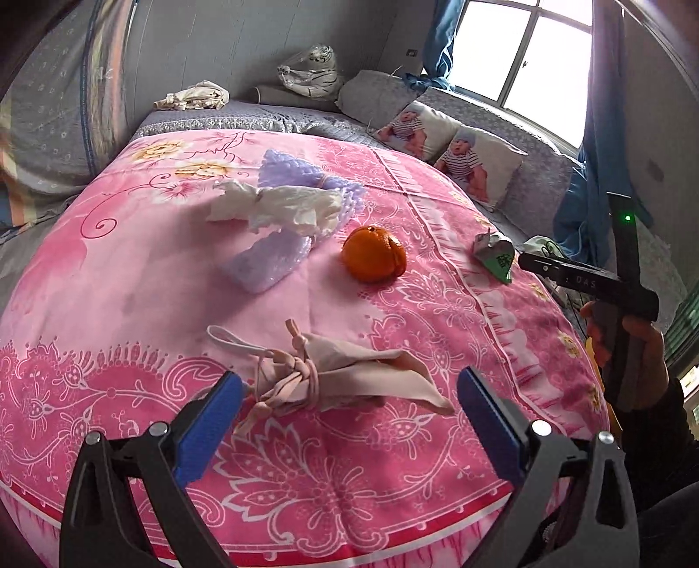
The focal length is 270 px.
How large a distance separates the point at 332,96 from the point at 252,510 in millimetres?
2479

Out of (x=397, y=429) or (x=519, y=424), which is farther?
(x=397, y=429)

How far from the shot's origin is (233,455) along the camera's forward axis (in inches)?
4.44

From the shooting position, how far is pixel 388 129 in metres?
1.30

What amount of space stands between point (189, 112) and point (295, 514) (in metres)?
1.71

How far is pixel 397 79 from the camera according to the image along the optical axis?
1507 mm

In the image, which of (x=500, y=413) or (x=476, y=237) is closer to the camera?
(x=500, y=413)

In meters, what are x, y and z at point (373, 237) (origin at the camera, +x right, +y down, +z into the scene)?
(0.020, -0.052, 0.232)

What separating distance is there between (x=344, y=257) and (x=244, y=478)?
192 mm

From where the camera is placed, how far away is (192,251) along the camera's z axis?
201 millimetres

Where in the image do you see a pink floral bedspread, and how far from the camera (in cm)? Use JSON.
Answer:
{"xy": [131, 271], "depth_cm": 16.7}

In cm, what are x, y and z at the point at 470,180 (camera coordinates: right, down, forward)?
(54.8, -53.3, 105.5)

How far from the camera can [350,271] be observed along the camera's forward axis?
23.7 centimetres

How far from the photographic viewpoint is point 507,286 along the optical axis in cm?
29.7

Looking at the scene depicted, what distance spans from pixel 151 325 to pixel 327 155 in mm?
419

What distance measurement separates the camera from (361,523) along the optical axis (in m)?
0.10

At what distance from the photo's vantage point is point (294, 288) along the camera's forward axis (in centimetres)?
20.7

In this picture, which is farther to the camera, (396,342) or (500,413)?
(396,342)
